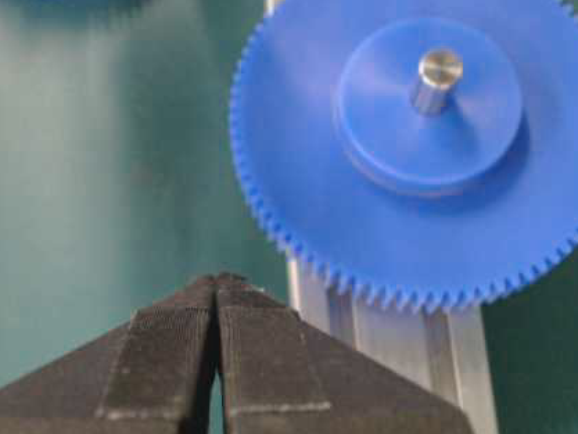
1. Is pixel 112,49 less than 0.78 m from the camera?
Yes.
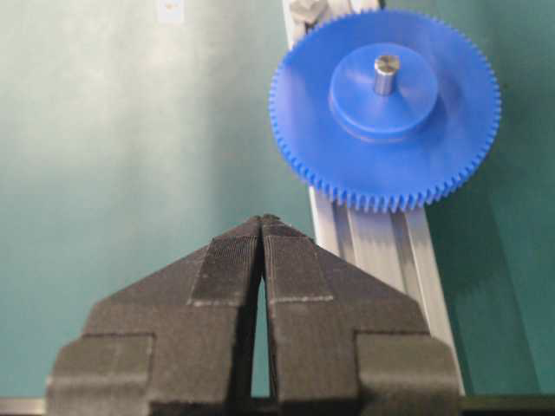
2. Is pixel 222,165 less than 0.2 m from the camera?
No.
